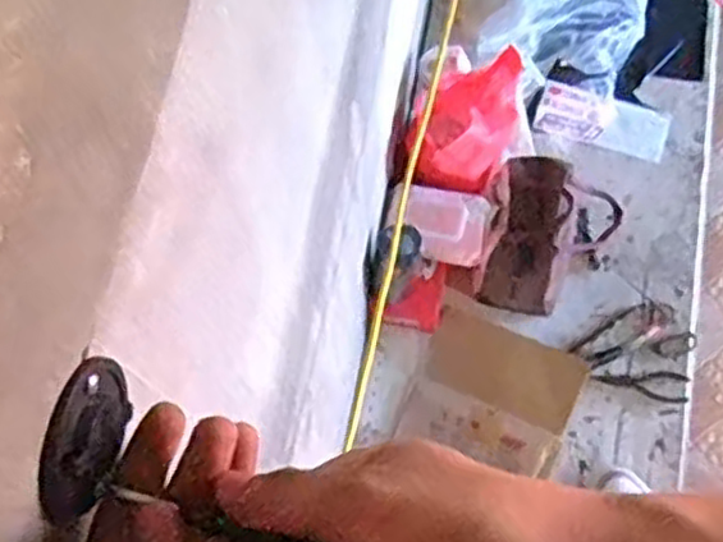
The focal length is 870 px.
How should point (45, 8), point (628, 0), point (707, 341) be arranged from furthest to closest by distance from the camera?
1. point (707, 341)
2. point (628, 0)
3. point (45, 8)

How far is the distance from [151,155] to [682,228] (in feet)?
3.986

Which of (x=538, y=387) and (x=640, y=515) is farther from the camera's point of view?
(x=538, y=387)

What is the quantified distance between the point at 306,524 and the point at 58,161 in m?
0.134

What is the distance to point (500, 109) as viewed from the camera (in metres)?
1.236

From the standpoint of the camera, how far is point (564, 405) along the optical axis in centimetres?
131.6

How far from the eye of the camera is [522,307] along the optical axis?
1.330m

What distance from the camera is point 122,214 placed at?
0.990ft

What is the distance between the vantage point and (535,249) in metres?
1.288

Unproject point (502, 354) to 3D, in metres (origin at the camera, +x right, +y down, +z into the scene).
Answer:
(0.213, 0.127, 1.319)

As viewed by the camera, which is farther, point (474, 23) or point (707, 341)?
point (707, 341)

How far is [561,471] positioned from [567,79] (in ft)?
2.098

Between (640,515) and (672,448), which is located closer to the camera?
(640,515)

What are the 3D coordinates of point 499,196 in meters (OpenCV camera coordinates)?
(0.203, -0.110, 1.279)

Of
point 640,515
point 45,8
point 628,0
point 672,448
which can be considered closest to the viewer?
point 45,8

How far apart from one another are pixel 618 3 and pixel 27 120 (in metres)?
1.362

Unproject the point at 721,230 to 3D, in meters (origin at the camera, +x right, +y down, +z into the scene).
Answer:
(0.824, -0.092, 2.010)

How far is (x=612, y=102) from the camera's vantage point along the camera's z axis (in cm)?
143.6

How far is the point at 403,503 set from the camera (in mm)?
257

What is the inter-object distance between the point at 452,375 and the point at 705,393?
0.870 meters

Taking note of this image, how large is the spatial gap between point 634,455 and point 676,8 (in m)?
0.728

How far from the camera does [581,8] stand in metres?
1.449

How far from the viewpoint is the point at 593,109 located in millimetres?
1434
